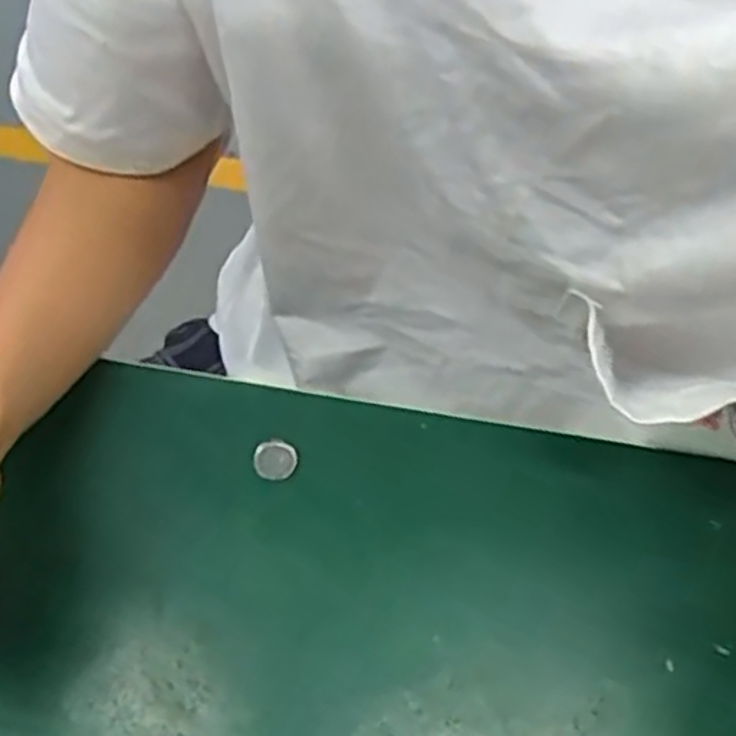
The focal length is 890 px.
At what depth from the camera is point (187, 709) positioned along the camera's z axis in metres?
0.357

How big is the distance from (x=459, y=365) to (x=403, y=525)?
12.2cm

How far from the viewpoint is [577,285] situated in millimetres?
336

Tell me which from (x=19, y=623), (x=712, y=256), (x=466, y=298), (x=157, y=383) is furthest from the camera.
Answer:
(x=466, y=298)

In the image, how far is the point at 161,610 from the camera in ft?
1.218

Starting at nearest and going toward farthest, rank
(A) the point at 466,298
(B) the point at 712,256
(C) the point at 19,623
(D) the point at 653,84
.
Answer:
1. (D) the point at 653,84
2. (B) the point at 712,256
3. (C) the point at 19,623
4. (A) the point at 466,298

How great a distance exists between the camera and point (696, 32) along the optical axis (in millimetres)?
237

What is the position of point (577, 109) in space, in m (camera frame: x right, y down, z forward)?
(0.059, -0.073, 0.273)

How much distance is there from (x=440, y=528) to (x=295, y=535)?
0.067 m

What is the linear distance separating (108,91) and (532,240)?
193 mm

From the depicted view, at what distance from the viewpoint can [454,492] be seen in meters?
0.409

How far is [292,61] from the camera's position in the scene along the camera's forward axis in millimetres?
359

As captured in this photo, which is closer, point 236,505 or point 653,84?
point 653,84

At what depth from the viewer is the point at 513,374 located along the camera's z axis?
481 mm

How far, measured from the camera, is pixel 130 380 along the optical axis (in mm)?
401

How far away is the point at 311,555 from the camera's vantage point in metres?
0.391

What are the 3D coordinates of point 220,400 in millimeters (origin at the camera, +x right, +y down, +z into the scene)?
(-67, 15, 401)

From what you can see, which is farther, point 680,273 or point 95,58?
point 95,58

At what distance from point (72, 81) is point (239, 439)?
171mm

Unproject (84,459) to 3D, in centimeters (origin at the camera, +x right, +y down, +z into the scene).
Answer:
(-12.8, 4.1, 39.1)

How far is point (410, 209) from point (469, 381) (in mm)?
122

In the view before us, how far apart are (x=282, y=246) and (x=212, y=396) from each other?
8.8 cm

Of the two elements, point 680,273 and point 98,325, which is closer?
point 680,273
